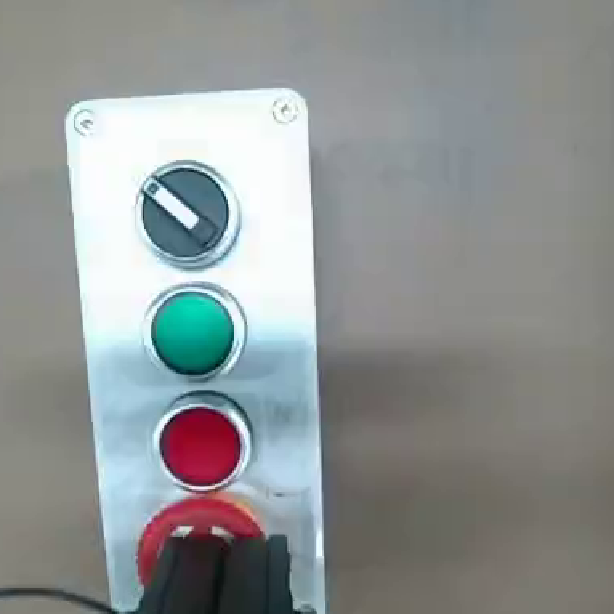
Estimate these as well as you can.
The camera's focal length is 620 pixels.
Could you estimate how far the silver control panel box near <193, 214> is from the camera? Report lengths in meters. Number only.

0.169

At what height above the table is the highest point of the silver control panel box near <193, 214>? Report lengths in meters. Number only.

0.087

